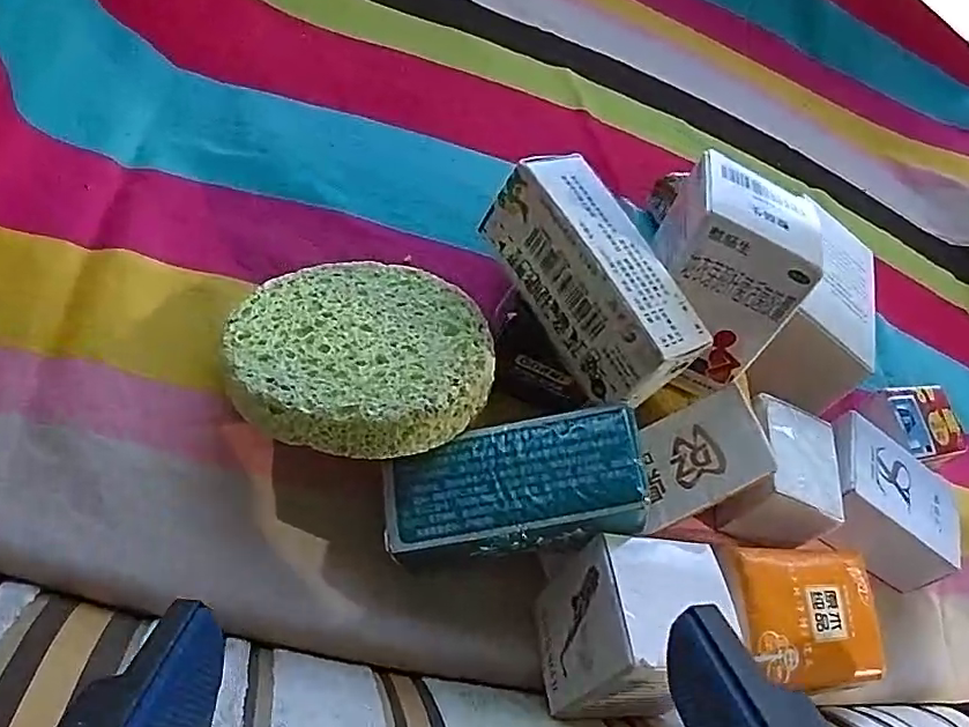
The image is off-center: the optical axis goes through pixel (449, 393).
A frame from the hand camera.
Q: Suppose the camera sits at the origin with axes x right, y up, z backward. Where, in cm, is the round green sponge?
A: (-2.5, 1.7, -19.2)
